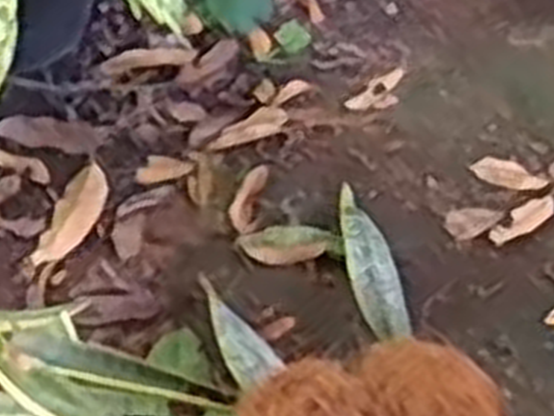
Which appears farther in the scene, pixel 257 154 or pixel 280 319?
pixel 257 154

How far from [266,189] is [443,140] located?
199 millimetres

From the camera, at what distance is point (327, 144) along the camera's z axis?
1261mm

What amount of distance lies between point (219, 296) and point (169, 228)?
4.51 inches

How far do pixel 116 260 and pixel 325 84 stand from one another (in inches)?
12.93

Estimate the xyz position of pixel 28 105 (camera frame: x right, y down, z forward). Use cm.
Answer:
(-27.0, -11.1, 128.2)

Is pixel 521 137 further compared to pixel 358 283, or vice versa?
pixel 521 137

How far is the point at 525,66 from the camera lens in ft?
4.398

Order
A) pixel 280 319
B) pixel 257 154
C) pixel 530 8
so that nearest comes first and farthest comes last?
pixel 280 319
pixel 257 154
pixel 530 8

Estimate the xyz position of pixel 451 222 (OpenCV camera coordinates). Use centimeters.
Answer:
(16.8, 1.3, 118.3)

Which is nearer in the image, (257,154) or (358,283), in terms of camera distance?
(358,283)

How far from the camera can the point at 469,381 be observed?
0.941 m

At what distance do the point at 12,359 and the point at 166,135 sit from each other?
1.076 feet

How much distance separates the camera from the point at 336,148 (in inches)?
49.56

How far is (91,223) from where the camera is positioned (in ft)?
3.926

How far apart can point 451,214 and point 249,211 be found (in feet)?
0.646

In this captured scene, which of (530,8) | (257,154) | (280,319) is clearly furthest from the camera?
(530,8)

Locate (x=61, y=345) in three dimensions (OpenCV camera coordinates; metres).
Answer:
(-0.193, 0.123, 1.072)

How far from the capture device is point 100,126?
1.273m

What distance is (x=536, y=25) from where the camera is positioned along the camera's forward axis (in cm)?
140.0

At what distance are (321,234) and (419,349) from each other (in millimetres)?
235

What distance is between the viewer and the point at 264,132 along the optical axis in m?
1.277

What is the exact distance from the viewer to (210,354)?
1069mm
